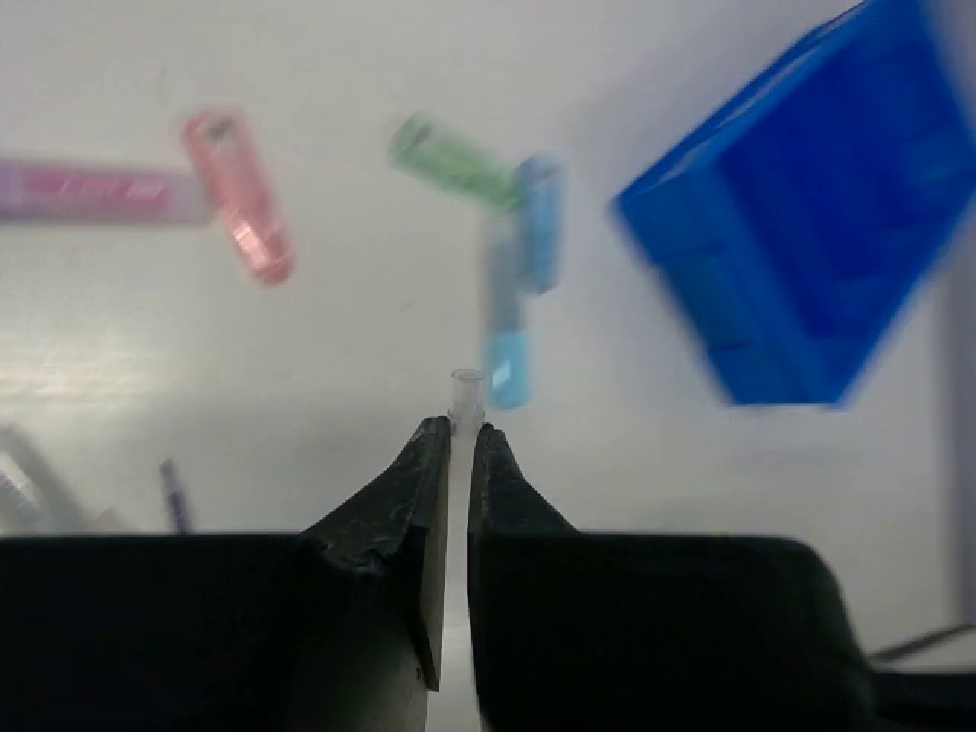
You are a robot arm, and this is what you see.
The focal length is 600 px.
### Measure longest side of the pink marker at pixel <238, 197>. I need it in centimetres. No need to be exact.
9cm

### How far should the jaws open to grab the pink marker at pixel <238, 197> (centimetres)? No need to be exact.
3cm

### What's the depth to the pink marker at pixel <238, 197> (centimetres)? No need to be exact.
29cm

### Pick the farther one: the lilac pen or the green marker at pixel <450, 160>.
The green marker

